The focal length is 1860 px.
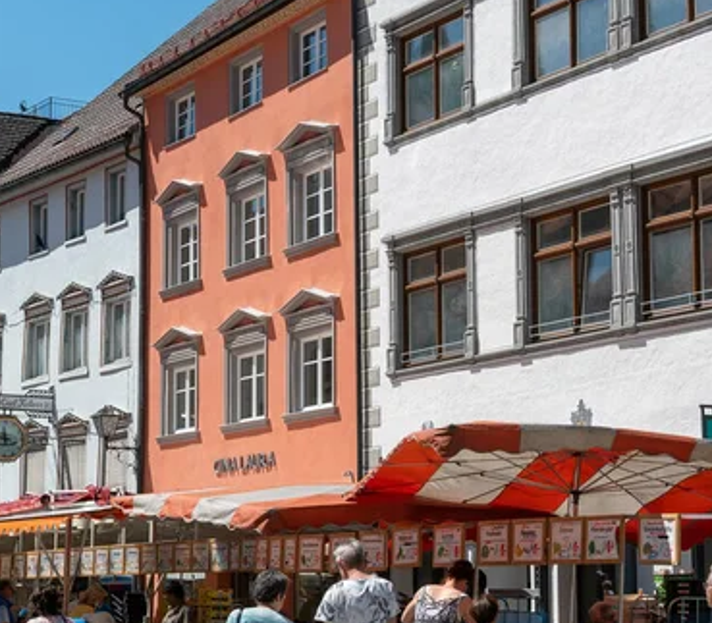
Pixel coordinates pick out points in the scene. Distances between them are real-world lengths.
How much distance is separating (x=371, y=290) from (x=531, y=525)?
1257 cm

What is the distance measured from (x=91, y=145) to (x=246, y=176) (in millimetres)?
6413

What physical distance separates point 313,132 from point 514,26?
18.3 ft

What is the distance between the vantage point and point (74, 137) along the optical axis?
41.5 metres

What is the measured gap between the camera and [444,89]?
87.6ft

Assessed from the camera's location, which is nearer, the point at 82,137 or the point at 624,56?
the point at 624,56

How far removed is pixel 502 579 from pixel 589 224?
530cm

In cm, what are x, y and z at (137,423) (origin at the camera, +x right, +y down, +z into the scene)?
(-409, 210, 3474)

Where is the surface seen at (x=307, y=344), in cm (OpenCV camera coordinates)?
(-79, 53, 3019)

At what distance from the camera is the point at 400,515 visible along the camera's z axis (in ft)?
62.7

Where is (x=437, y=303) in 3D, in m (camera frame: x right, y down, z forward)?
(1.16, -0.11, 26.50)

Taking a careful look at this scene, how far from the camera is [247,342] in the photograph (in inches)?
1245

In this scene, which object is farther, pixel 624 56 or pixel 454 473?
pixel 624 56

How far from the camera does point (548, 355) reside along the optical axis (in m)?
24.0

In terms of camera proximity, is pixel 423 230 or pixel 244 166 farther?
pixel 244 166

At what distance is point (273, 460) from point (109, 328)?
23.9 feet

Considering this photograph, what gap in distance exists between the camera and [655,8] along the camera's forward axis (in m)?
23.0

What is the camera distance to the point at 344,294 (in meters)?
28.7

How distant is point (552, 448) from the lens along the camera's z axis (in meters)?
14.6

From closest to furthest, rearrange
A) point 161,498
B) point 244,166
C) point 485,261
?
point 161,498 → point 485,261 → point 244,166

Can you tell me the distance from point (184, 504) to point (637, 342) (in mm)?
6149

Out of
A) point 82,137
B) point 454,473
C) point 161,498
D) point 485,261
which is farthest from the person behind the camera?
point 82,137

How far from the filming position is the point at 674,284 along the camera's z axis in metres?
22.2
